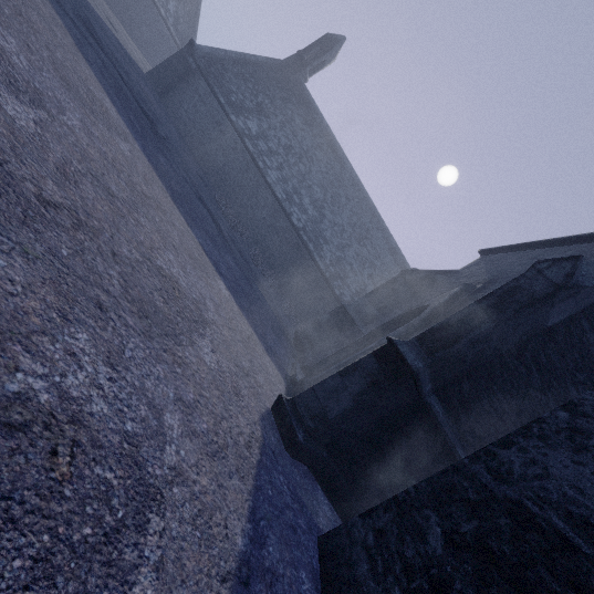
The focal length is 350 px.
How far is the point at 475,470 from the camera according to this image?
13.9ft

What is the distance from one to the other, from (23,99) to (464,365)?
7117mm

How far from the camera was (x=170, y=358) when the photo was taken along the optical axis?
3.69 metres

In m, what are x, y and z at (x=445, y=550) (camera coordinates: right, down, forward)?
(1.48, 2.54, 3.45)

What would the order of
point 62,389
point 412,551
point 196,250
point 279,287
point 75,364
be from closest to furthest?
point 62,389 < point 75,364 < point 412,551 < point 196,250 < point 279,287

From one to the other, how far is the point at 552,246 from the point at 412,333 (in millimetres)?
4319

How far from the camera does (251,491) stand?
12.0 ft

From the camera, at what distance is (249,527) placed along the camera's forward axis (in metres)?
3.20

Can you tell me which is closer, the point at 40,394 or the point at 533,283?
the point at 40,394

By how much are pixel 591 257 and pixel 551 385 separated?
2.87 m

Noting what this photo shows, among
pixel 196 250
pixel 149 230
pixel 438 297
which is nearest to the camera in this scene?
pixel 149 230

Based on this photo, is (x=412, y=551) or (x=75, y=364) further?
(x=412, y=551)

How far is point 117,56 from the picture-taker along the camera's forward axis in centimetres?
1373

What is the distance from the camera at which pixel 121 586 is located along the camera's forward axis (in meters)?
1.74

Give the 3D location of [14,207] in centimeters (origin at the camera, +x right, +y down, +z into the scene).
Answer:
(-220, -69, 275)

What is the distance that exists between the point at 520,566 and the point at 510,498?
2.54 ft

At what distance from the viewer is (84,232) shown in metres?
3.54

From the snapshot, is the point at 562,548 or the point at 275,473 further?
the point at 275,473

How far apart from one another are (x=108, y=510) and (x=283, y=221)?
19707mm

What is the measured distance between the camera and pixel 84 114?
5.78m

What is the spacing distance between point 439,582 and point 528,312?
13.3 ft

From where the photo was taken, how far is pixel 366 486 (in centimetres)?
620

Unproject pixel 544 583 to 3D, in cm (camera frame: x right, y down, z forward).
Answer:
(196, 228, 273)
